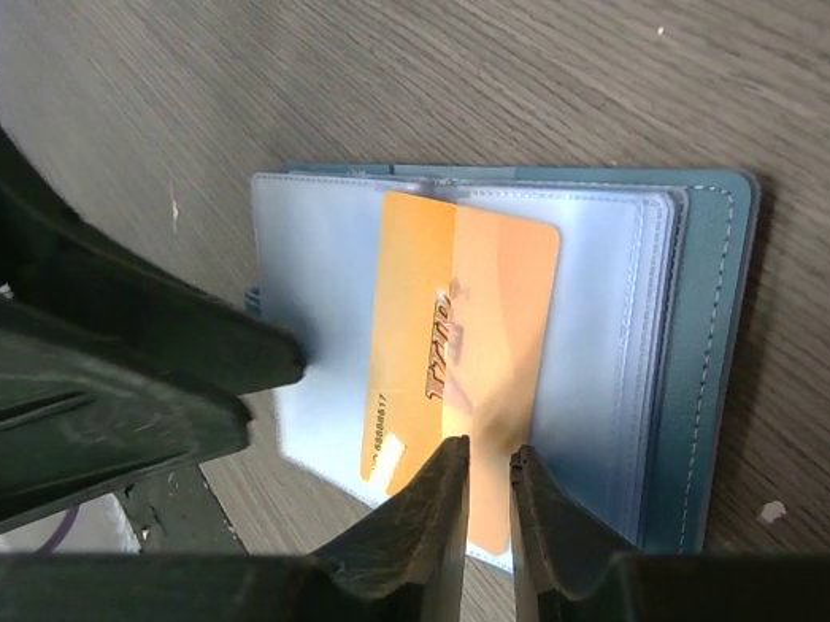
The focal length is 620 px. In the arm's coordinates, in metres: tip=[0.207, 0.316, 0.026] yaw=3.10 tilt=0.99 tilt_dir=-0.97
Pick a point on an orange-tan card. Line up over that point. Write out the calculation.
Orange-tan card: at (462, 273)
Going straight down, the gripper lands at: (498, 452)
Gap right in the image ≈ -0.009 m
Gap up in the image ≈ 0.043 m
Image right, in the arm's axes = (cos(yaw), sin(yaw)) = (cos(3.10), sin(3.10)) = (-0.999, 0.042)
Image up, in the arm's axes = (-sin(yaw), cos(yaw)) = (-0.042, -0.999)
Move = gap right × image right + gap up × image up = -0.009 × (-0.999, 0.042) + 0.043 × (-0.042, -0.999) = (0.007, -0.043) m
Goal = tip + move = (0.207, 0.316) + (0.007, -0.043) = (0.214, 0.273) m
Length of the move = √(0.007² + (-0.043)²) = 0.044 m
Lined up to begin with (within 0.02 m)? 0.044 ≥ 0.02, so no
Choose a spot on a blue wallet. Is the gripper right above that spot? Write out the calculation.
Blue wallet: at (653, 238)
Going straight down, the gripper lands at: (498, 452)
Gap right in the image ≈ 0.041 m
Gap up in the image ≈ 0.049 m
Image right, in the arm's axes = (cos(yaw), sin(yaw)) = (cos(3.10), sin(3.10)) = (-0.999, 0.042)
Image up, in the arm's axes = (-sin(yaw), cos(yaw)) = (-0.042, -0.999)
Move = gap right × image right + gap up × image up = 0.041 × (-0.999, 0.042) + 0.049 × (-0.042, -0.999) = (-0.043, -0.047) m
Goal = tip + move = (0.207, 0.316) + (-0.043, -0.047) = (0.164, 0.269) m
Length of the move = √((-0.043)² + (-0.047)²) = 0.064 m
Lined up (within 0.02 m)? 0.064 ≥ 0.02, so no
